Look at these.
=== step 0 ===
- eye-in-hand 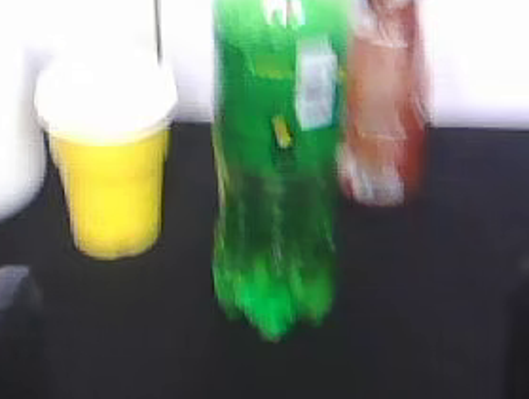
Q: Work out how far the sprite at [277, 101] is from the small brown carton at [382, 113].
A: That's roughly 12.6 cm.
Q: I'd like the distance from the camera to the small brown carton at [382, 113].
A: The small brown carton at [382, 113] sits about 48.2 cm away.
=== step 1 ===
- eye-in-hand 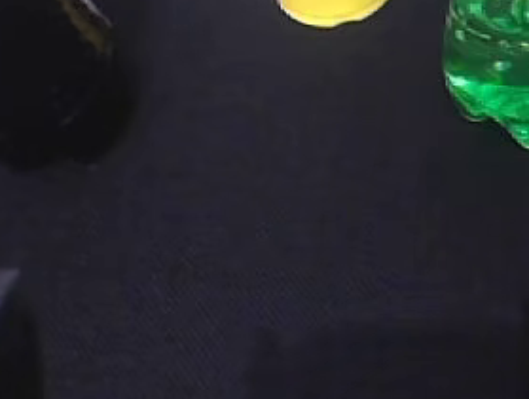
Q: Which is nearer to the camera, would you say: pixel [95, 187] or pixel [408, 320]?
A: Pixel [408, 320], by the look of it.
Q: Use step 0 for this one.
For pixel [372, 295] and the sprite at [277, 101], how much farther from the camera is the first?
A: Estimated 6.6 cm.
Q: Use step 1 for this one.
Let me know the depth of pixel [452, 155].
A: Looks like 28.7 cm.
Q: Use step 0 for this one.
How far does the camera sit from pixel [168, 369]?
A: 39.9 cm, roughly.
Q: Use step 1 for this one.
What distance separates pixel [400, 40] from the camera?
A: The camera is 31.5 cm from pixel [400, 40].
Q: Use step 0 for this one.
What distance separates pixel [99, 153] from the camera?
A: It's about 44.0 cm away.
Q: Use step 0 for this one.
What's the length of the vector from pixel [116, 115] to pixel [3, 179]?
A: ~7.8 cm
